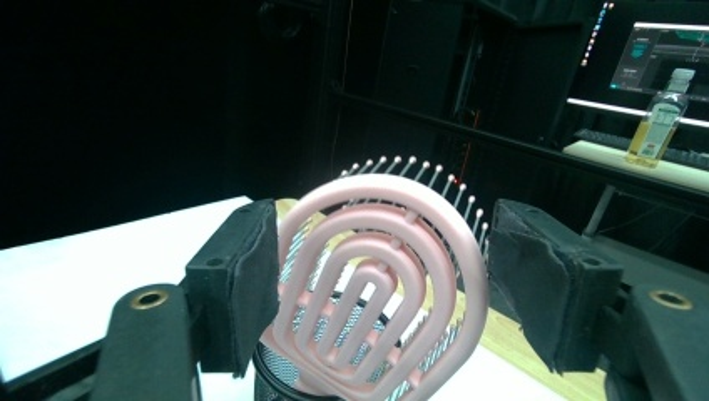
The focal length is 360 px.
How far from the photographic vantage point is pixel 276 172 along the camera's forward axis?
1.427 meters

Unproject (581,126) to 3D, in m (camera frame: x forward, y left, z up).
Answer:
(1.417, -0.892, 0.291)

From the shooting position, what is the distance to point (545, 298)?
0.076 m

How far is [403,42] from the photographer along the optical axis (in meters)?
1.270

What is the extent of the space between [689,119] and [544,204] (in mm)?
574

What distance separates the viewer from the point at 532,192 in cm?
151.9

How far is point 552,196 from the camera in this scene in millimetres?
1586

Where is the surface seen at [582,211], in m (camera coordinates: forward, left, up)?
(1.492, -0.945, -0.046)

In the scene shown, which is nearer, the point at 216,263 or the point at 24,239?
the point at 216,263

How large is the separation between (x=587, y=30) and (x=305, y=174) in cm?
114.0

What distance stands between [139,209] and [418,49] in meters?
1.081

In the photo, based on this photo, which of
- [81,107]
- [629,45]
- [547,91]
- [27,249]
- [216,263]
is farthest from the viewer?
[547,91]

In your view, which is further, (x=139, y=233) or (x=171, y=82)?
(x=171, y=82)

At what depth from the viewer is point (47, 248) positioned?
1.307 ft

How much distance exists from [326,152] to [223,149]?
40.3cm

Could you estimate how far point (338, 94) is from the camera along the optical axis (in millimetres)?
1331

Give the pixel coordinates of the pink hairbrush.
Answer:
(382,283)

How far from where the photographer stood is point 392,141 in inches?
51.91
